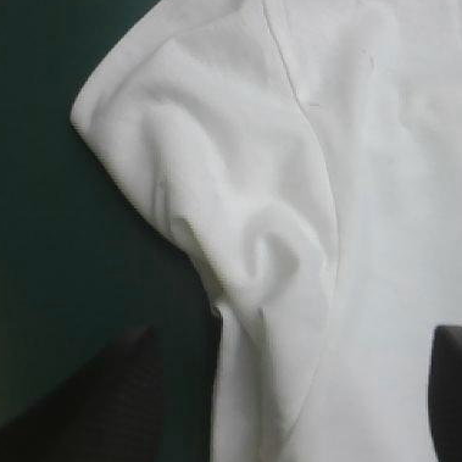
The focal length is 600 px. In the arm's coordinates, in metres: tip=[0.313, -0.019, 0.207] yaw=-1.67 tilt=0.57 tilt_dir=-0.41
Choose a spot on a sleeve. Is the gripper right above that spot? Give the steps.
Sleeve: pixel (190, 115)
Spot straight below the gripper: (248, 346)
Gap right in the image ≈ -0.021 m
Gap up in the image ≈ 0.086 m
Image right, in the arm's axes = (cos(yaw), sin(yaw)) = (cos(-1.67), sin(-1.67)) = (-0.099, -0.995)
Image up, in the arm's axes = (-sin(yaw), cos(yaw)) = (0.995, -0.099)
Move = gap right · image right + gap up · image up = -0.021 · (-0.099, -0.995) + 0.086 · (0.995, -0.099) = (0.088, 0.012) m
Goal = tip + move = (0.313, -0.019) + (0.088, 0.012) = (0.401, -0.007) m
Length of the move = √(0.088² + 0.012²) = 0.089 m
Lined up (within 0.02 m)? 0.089 ≥ 0.02, so no
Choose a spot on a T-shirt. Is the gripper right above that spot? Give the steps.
T-shirt: pixel (388, 143)
Spot straight below the gripper: (248, 346)
Gap right in the image ≈ 0.062 m
Gap up in the image ≈ 0.082 m
Image right, in the arm's axes = (cos(yaw), sin(yaw)) = (cos(-1.67), sin(-1.67)) = (-0.099, -0.995)
Image up, in the arm's axes = (-sin(yaw), cos(yaw)) = (0.995, -0.099)
Move = gap right · image right + gap up · image up = 0.062 · (-0.099, -0.995) + 0.082 · (0.995, -0.099) = (0.075, -0.070) m
Goal = tip + move = (0.313, -0.019) + (0.075, -0.070) = (0.388, -0.089) m
Length of the move = √(0.075² + (-0.070)²) = 0.103 m
Lined up (within 0.02 m)? 0.103 ≥ 0.02, so no
